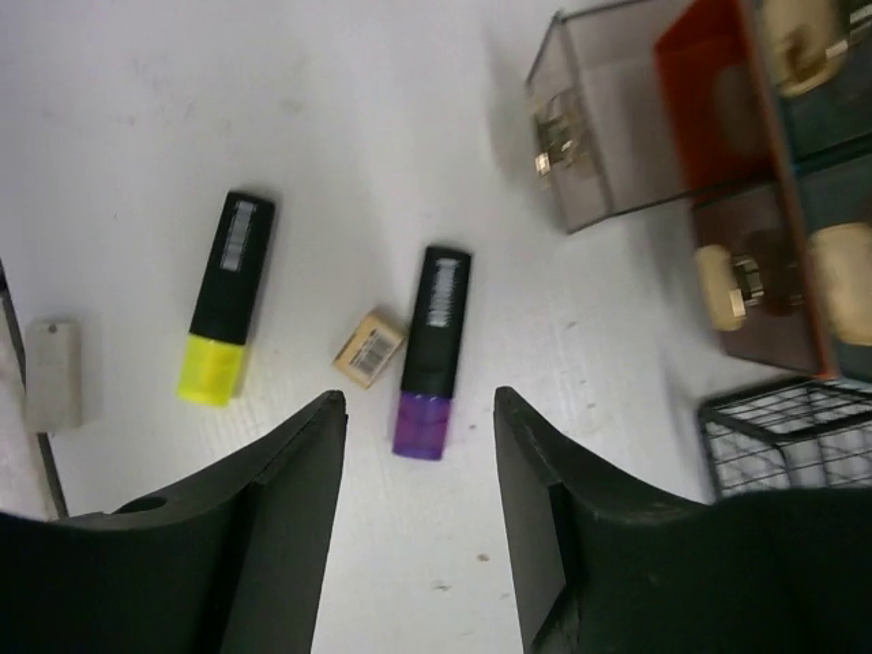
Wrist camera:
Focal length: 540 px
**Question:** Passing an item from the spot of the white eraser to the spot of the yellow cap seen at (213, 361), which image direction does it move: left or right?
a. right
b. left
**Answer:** a

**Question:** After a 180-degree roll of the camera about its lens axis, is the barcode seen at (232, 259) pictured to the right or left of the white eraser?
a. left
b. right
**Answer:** a

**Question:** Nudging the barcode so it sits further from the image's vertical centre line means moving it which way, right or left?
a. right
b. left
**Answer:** b

